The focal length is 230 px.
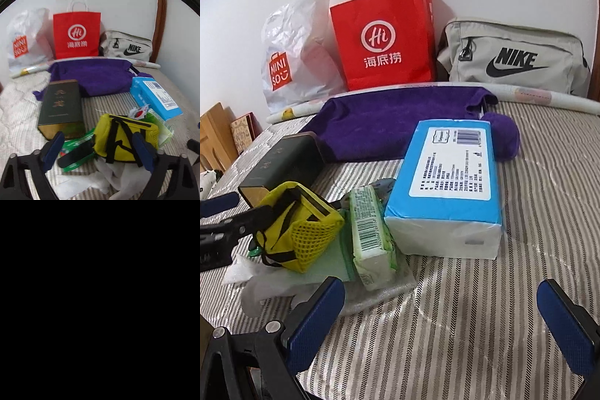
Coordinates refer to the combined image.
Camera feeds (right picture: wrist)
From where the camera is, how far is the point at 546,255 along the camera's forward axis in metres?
0.175

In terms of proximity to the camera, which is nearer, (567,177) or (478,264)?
(478,264)

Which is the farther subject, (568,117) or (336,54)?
(336,54)

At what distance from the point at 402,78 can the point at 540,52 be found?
0.332 meters

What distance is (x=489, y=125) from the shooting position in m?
0.240

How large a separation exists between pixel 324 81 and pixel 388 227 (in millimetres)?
521

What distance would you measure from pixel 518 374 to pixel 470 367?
39 mm

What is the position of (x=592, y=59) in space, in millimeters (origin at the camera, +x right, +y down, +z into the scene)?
(533, -443, 388)

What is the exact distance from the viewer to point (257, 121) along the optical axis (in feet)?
2.651

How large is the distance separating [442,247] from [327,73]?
1.833 feet

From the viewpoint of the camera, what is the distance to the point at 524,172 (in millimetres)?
258

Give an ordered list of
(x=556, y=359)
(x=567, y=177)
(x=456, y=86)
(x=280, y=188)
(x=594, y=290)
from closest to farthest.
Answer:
(x=556, y=359) < (x=594, y=290) < (x=280, y=188) < (x=567, y=177) < (x=456, y=86)

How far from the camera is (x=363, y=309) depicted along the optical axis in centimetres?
18.1

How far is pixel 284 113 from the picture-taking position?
21.58 inches

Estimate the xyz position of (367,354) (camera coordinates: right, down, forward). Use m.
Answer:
(-0.032, 0.123, 0.153)

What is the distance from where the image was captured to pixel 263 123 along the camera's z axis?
0.811 meters

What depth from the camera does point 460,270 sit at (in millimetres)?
187
